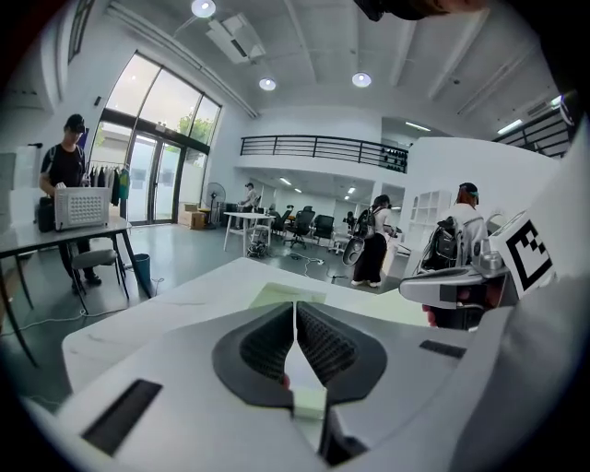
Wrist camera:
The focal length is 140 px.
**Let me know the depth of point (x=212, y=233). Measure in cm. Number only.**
385.3

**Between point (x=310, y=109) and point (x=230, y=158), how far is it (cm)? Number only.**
395.0

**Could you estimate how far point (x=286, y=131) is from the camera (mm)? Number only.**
5011

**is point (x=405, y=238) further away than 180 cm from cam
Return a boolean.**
True

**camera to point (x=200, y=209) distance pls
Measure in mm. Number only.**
4366

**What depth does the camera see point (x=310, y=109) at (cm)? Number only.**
465.3

